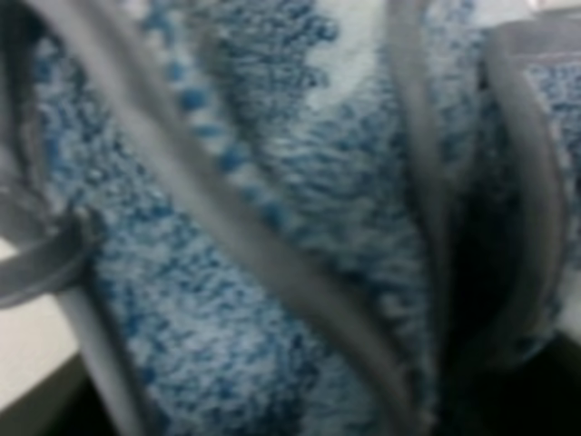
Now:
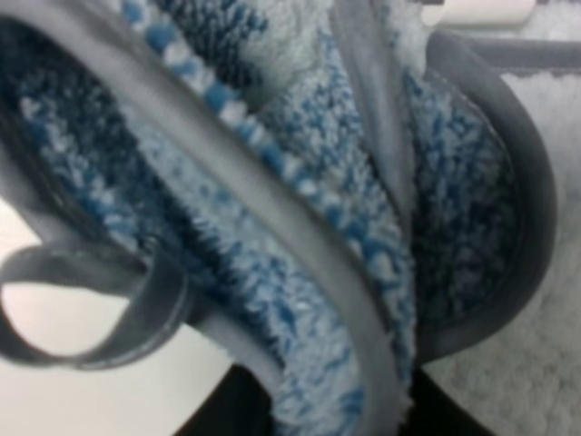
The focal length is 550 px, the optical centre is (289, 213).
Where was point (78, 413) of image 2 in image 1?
out of view
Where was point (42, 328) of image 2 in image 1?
out of view
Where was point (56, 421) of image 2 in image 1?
out of view
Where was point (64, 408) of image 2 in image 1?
out of view
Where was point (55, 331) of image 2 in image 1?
out of view
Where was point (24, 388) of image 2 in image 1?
out of view
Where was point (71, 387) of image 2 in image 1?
out of view
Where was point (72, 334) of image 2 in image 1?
out of view
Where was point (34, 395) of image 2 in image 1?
out of view
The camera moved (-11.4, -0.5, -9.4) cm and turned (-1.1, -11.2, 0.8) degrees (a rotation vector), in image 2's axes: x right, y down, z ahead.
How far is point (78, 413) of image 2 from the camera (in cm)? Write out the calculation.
Same point in image 1: out of view, so can't triangulate
Estimated depth ≈ 19.5 cm
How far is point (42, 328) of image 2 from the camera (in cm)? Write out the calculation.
Same point in image 1: out of view, so can't triangulate
Estimated depth ≈ 19.2 cm
